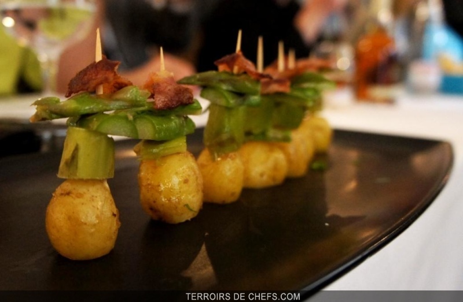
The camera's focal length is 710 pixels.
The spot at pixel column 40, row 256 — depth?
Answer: about 11.6 in
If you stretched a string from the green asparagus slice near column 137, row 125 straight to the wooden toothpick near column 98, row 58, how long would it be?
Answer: about 1.3 in
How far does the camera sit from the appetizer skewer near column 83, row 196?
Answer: about 11.7 in
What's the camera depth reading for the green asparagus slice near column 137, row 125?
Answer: about 12.1 in
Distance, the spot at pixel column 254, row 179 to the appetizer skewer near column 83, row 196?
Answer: about 5.1 in
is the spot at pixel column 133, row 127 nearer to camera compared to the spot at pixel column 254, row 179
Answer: yes
